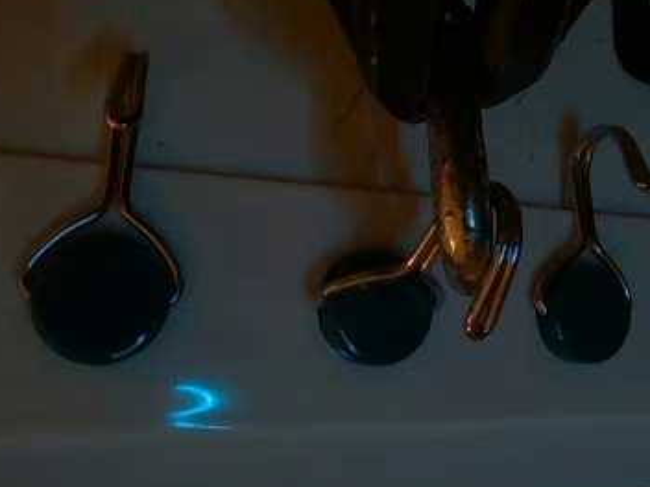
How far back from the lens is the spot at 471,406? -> about 15.1 cm
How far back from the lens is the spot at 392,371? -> about 14.5 cm
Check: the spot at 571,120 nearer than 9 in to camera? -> yes
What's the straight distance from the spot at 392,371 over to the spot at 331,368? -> about 1.3 cm
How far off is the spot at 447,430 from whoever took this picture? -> about 15.0 cm
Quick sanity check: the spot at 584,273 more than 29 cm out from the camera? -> no
